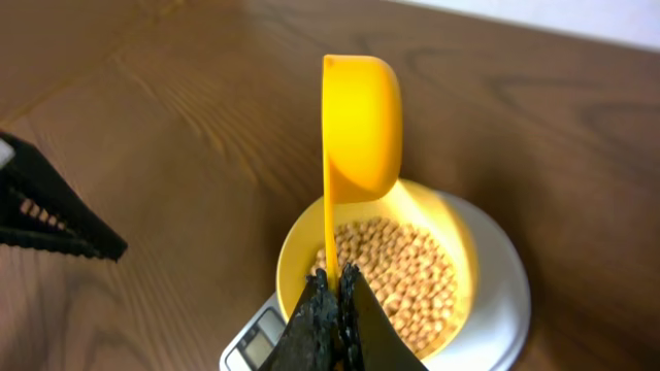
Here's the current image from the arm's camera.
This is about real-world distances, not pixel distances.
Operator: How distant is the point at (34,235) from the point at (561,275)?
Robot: around 34.1 cm
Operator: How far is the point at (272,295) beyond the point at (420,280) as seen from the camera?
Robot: around 5.3 cm
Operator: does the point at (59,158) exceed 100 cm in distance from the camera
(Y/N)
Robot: N
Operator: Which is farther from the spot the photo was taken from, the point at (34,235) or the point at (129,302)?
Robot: the point at (129,302)
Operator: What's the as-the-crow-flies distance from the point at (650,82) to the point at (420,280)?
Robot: around 29.4 cm
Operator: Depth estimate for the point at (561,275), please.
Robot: around 23.8 cm
